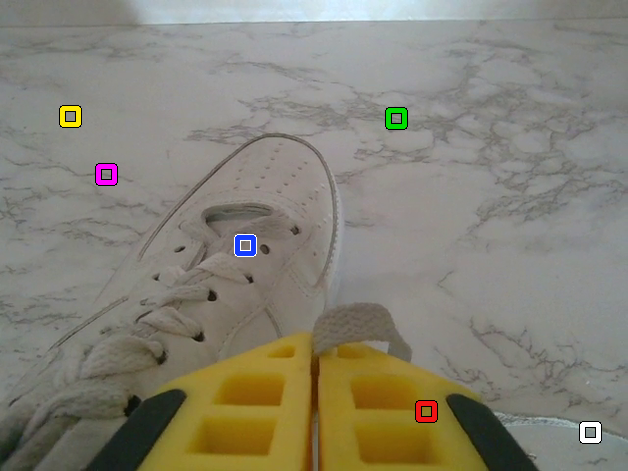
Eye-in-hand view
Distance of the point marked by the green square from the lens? 29.5 centimeters.
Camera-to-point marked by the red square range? 6.0 centimeters.
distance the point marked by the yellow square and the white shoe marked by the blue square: 22.9 centimeters.
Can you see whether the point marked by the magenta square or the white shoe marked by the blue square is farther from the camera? The point marked by the magenta square.
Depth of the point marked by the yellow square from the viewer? 27.2 centimeters.
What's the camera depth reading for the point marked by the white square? 16.7 centimeters.
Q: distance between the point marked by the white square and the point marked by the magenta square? 29.1 centimeters.
